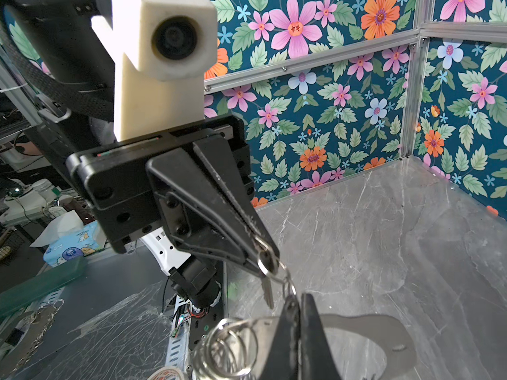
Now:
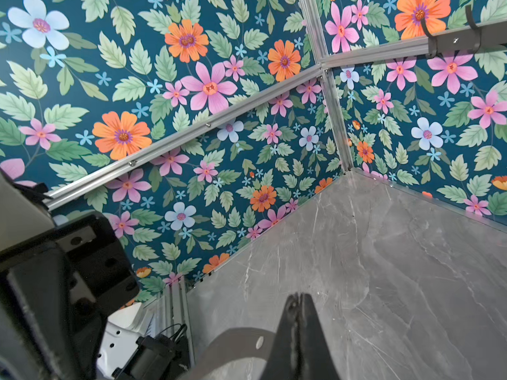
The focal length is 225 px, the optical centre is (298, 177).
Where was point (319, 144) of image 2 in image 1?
[384, 120]
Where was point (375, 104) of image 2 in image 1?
[469, 94]
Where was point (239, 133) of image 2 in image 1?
[310, 86]
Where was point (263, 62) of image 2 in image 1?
[357, 12]
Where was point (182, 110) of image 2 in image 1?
[263, 46]
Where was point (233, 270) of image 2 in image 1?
[271, 216]
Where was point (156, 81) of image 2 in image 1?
[246, 8]
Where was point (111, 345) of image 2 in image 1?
[171, 247]
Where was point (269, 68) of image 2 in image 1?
[361, 21]
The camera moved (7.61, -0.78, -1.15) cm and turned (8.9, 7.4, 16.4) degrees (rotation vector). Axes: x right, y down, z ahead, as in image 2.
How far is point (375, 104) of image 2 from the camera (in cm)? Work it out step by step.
In image 1: (469, 94)
Lens distortion: small, but non-square pixels can throw off triangulation
Depth ≈ 70.0 cm
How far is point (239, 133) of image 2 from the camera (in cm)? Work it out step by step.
In image 1: (310, 86)
Lens distortion: small, but non-square pixels can throw off triangulation
Depth ≈ 73.0 cm
